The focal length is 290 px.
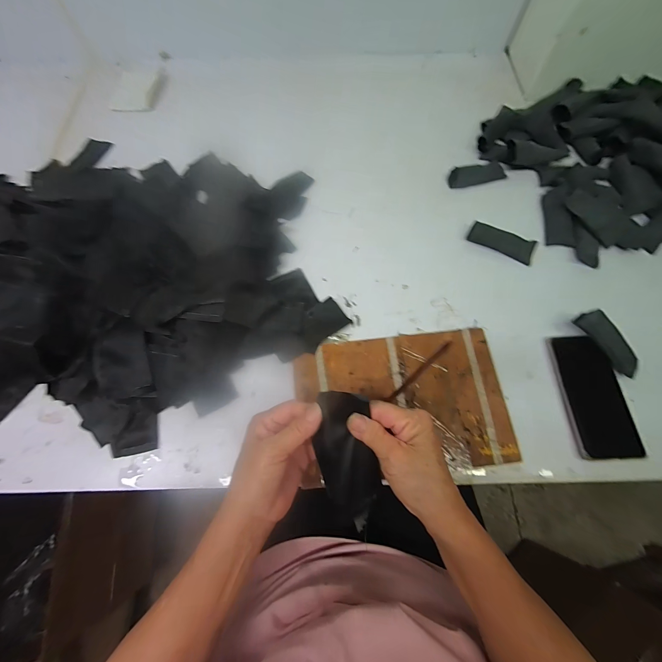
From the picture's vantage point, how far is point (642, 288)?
45.1cm

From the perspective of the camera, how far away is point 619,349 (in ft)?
1.288

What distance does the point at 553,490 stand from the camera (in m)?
0.966

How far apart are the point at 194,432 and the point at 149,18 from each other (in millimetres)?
850

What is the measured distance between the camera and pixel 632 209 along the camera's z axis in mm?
508

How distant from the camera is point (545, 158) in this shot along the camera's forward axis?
53.1cm

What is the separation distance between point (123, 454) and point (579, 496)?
1.368m

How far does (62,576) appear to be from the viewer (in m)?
0.579

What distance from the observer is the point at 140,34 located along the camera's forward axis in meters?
0.622

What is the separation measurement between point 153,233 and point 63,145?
0.415 m

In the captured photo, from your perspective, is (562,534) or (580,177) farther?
(562,534)

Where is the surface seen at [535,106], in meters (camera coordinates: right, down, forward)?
(0.397, -0.435, 0.564)

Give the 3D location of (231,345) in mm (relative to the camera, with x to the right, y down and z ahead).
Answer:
(-132, 20, 387)

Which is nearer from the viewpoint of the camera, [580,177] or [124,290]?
[124,290]

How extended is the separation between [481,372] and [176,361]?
40.4 cm

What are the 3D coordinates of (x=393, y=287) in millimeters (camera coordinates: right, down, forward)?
(97, -68, 455)

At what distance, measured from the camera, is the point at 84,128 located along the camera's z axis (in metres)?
0.575

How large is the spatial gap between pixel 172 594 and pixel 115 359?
0.258 metres

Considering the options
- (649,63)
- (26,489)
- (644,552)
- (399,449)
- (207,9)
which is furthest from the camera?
(644,552)

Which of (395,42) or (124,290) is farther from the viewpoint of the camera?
(395,42)

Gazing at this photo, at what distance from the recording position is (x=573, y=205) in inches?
18.04

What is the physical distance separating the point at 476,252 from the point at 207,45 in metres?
0.768

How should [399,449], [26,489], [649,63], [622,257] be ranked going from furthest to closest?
[649,63], [622,257], [26,489], [399,449]
